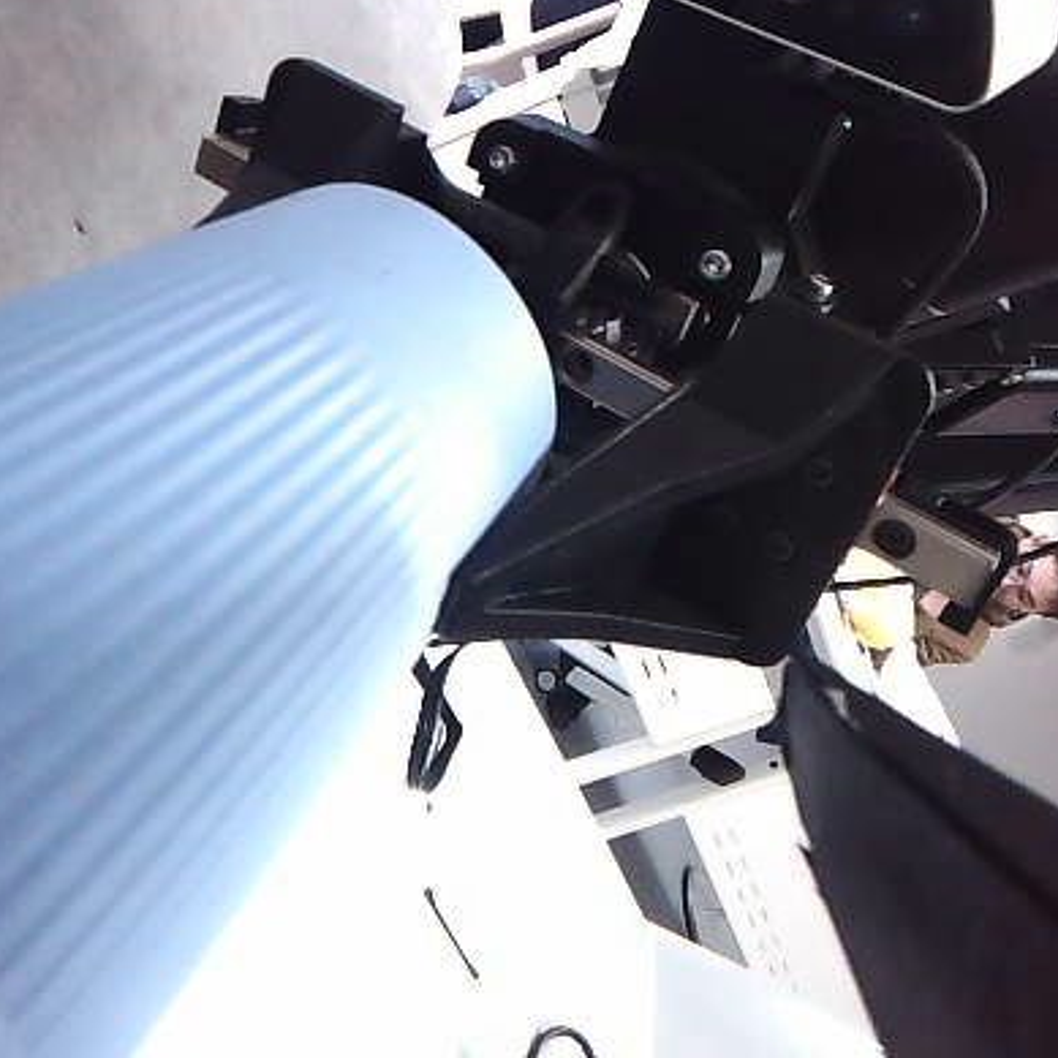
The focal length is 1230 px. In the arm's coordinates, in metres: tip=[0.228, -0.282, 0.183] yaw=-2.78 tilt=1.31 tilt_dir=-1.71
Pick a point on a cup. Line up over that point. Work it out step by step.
Cup: at (53, 599)
Where the gripper would land: (397, 705)
Gap right in the picture ≈ -0.046 m
Gap up in the picture ≈ -0.009 m (measured in the arm's xy plane; from this camera angle, the point appears above the landing spot)
Picture right, in the arm's axes = (cos(yaw), sin(yaw)) = (cos(-2.78), sin(-2.78)) = (-0.935, -0.354)
Picture up, in the arm's axes = (-sin(yaw), cos(yaw)) = (0.354, -0.935)
Move = gap right · picture right + gap up · picture up = -0.046 · (-0.935, -0.354) + (-0.009) · (0.354, -0.935) = (0.040, 0.025) m
New position = tip + move = (0.228, -0.282) + (0.040, 0.025) = (0.268, -0.257) m
Distance to move = √(0.040² + 0.025²) = 0.047 m
Lined up to begin with (within 0.02 m)? 0.047 ≥ 0.02, so no
